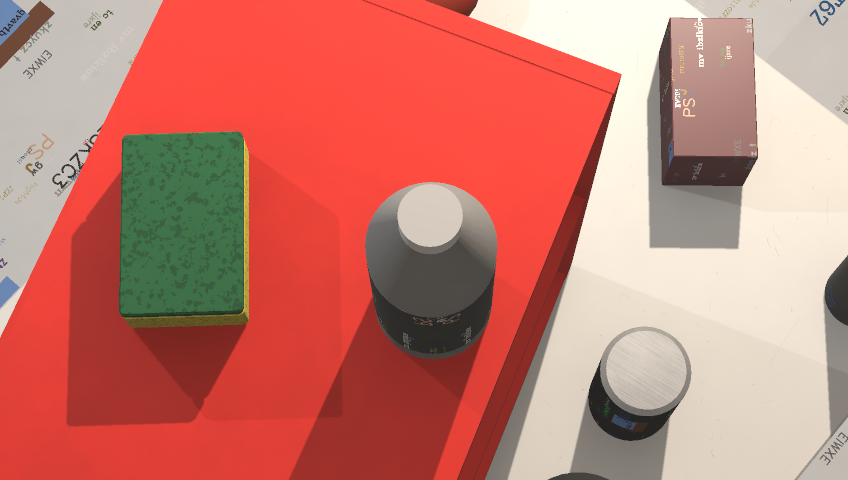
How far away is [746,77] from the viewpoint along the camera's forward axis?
1376mm

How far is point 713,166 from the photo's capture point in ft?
4.534

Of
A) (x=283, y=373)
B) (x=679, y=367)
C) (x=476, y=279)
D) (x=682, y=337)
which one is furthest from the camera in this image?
(x=682, y=337)

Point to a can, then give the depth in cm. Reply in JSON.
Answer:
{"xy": [639, 383], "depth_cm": 126.5}

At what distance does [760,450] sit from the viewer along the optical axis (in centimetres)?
137.3

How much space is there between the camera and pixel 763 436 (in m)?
1.376

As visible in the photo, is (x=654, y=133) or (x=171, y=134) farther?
(x=654, y=133)

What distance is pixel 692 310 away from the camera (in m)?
1.404

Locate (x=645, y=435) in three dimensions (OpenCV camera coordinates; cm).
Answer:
(17.1, 15.1, 135.4)

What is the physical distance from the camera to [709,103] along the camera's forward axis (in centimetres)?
137.1

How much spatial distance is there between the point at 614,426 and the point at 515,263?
394 mm

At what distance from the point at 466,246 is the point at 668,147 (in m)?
0.591

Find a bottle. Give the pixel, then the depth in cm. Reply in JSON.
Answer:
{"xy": [432, 269], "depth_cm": 82.7}

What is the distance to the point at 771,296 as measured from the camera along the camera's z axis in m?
1.406

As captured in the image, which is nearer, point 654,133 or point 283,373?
point 283,373

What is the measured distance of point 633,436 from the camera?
1351 mm

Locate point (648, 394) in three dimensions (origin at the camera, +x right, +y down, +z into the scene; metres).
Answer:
(0.162, 0.111, 1.263)

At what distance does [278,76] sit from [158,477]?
0.237 m

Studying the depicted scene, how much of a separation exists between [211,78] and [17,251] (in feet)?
3.834
